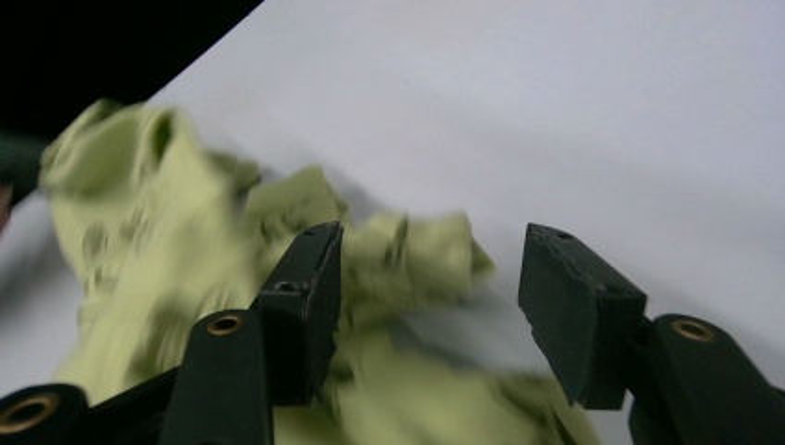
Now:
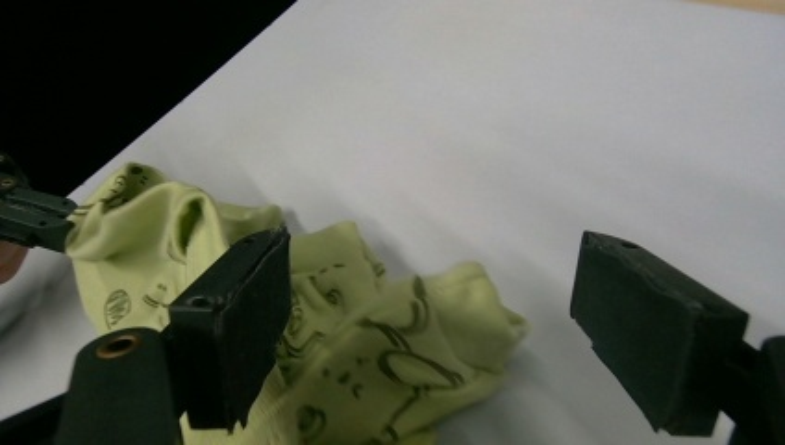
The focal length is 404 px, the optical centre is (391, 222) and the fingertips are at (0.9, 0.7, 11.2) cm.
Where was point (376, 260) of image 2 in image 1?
[340, 199]
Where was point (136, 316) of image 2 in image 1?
[113, 248]
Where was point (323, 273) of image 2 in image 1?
[291, 212]
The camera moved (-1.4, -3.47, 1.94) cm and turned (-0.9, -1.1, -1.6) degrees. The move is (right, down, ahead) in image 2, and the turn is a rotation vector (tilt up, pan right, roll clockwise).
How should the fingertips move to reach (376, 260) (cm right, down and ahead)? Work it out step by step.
Same point in image 1: (340, 199)
Lens distortion: small
With the camera's turn undone = (340, 199) rotated by (0.9, 1.1, 1.6) degrees = (349, 191)
Shift in y = 191 - 260 = -69 px
Pixels from centre = 191 - 222 = -31 px
Depth = (focal length * move down - pixels from centre * move ahead) / shift = (404 * (-3.47) - (-31) * 1.94) / (-69) = (-1401.88 - (-60.14)) / (-69) = -1341.74 / (-69) = 19.4 cm
Right of the camera = (x - centre x) * depth / focal length = (376 - 391) * 19.4 / 404 = -0.7 cm
Down from the camera = (y - centre y) * depth / focal length = (260 - 222) * 19.4 / 404 = 1.8 cm
From the fingertips = (right, down, depth) - fingertips = (-0.7, 1.8, 19.4) - (0.9, 0.7, 11.2) = (-1.6, 1.1, 8.2) cm
If I closed now, would that point be between the fingertips? no
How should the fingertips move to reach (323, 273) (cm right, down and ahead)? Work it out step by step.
Same point in image 1: (291, 212)
Lens distortion: small
With the camera's turn undone = (291, 212) rotated by (0.9, 1.1, 1.6) degrees = (300, 203)
Shift in y = 203 - 273 = -70 px
Pixels from centre = 203 - 222 = -19 px
Depth = (focal length * move down - pixels from centre * move ahead) / shift = (404 * (-3.47) - (-19) * 1.94) / (-70) = (-1401.88 - (-36.86)) / (-70) = -1365.02 / (-70) = 19.5 cm
Right of the camera = (x - centre x) * depth / focal length = (323 - 391) * 19.5 / 404 = -3.3 cm
Down from the camera = (y - centre y) * depth / focal length = (273 - 222) * 19.5 / 404 = 2.5 cm
From the fingertips = (right, down, depth) - fingertips = (-3.3, 2.5, 19.5) - (0.9, 0.7, 11.2) = (-4.2, 1.8, 8.3) cm
If I closed now, would that point be between the fingertips? no
